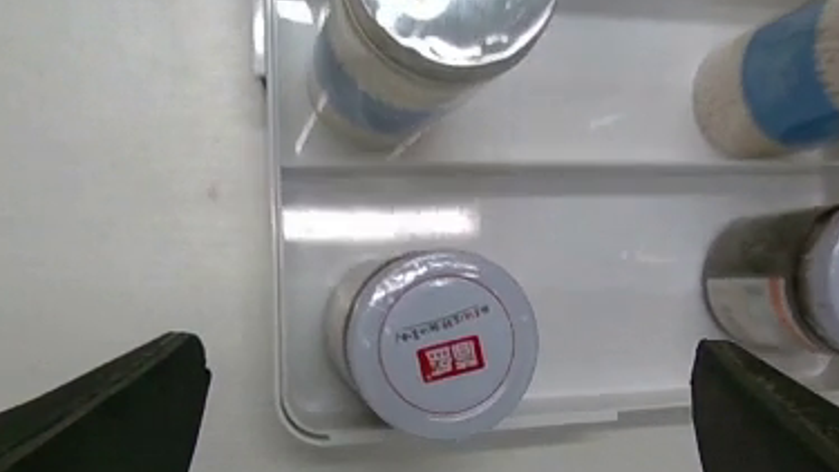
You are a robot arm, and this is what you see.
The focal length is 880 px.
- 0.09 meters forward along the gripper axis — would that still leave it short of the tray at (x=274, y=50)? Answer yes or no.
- Yes
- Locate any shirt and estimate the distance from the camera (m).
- Not found
